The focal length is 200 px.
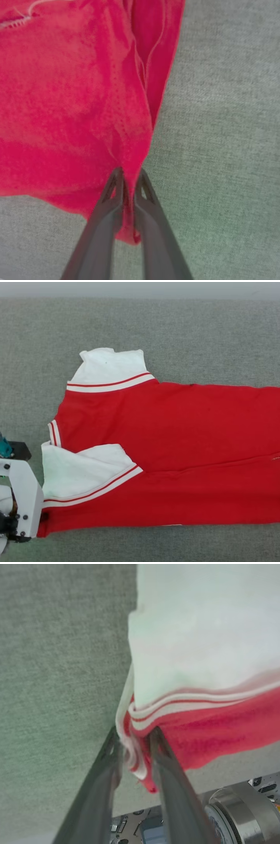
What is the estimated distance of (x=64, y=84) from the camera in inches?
3.82

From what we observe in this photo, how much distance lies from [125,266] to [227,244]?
2.40 inches

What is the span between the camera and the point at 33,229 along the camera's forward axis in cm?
12.4

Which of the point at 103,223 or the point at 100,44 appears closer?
the point at 103,223

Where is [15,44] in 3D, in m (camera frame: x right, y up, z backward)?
(-0.064, 0.049, -0.095)

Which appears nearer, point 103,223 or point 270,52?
point 103,223

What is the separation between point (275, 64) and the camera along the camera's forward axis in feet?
0.311

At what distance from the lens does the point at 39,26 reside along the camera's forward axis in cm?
9.3

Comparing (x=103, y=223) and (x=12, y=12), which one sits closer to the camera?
(x=103, y=223)

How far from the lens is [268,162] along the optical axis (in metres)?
0.101

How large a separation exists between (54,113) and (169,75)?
0.060m

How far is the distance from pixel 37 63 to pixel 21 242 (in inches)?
4.62

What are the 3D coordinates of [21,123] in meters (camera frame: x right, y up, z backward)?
(-0.064, 0.009, -0.102)

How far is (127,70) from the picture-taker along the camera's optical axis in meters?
0.090

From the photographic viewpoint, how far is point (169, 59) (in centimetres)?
9.3

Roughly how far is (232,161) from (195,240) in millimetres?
48

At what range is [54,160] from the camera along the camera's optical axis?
0.348 ft

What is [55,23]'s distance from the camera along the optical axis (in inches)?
3.61

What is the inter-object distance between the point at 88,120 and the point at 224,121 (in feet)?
0.219

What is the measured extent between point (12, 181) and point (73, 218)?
4.2 cm

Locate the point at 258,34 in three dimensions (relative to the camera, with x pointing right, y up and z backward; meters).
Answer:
(0.055, 0.049, -0.094)
